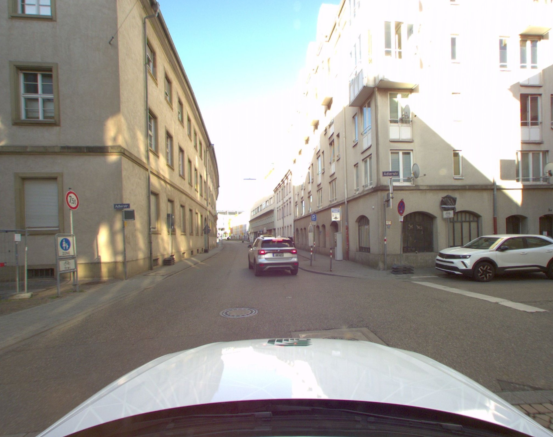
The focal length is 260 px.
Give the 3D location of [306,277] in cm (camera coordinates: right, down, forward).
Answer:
(108, 212, 934)

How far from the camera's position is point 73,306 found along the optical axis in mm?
6596

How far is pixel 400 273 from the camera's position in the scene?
10185 millimetres

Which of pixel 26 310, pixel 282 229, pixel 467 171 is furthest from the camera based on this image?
pixel 282 229

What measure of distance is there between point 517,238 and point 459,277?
93.2 inches

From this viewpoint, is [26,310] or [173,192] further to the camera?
[173,192]

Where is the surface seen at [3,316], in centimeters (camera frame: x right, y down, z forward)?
(-585, 210, 576)

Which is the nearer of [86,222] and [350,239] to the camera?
[86,222]

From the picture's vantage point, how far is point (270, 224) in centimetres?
5222

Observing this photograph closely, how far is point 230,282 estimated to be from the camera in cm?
885

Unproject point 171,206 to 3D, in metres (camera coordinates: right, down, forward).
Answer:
(-6.96, -0.77, 17.93)

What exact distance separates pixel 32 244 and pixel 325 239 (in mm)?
16880

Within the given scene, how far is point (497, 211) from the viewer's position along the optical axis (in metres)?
11.9

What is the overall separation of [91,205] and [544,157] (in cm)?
2043

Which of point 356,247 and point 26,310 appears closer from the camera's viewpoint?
point 26,310

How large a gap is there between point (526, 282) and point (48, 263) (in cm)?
1684

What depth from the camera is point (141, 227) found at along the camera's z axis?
12.5 meters

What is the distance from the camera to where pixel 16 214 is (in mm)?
10616

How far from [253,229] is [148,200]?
202ft

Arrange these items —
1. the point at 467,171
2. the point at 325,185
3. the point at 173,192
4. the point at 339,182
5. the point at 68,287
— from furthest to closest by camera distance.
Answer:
the point at 325,185, the point at 173,192, the point at 339,182, the point at 467,171, the point at 68,287

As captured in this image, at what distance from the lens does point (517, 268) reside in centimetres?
841

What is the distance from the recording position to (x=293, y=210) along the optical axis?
33.7 m

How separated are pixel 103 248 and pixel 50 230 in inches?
82.0
